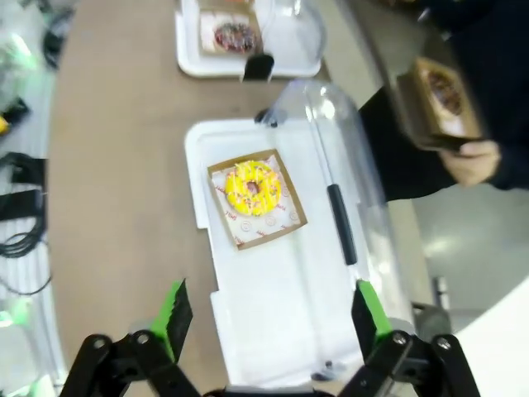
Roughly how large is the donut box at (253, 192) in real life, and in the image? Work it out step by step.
Actual size ≈ 14.7 cm
Opposite edges: (240, 156), (272, 239)
Size in the image = √((272 − 240)² + (239 − 156)²) = 89 px
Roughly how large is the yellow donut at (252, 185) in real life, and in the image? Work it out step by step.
Actual size ≈ 9.1 cm
Opposite edges: (253, 160), (253, 215)
Size in the image = 215 − 160 = 55 px
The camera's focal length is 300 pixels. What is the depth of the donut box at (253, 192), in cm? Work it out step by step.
Distance from the camera = focal length × actual size ÷ size in the image = 300 × 14.7 ÷ 89 = 49.6 cm
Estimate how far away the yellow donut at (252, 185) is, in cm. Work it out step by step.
Distance from the camera = focal length × actual size ÷ size in the image = 300 × 9.1 ÷ 55 = 49.6 cm
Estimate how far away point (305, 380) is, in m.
0.433
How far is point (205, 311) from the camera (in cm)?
44.3
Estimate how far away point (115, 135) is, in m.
0.468
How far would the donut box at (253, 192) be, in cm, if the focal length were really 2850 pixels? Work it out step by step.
Distance from the camera = focal length × actual size ÷ size in the image = 2850 × 14.7 ÷ 89 = 470.7 cm
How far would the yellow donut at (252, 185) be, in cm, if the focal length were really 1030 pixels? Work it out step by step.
Distance from the camera = focal length × actual size ÷ size in the image = 1030 × 9.1 ÷ 55 = 170.4 cm
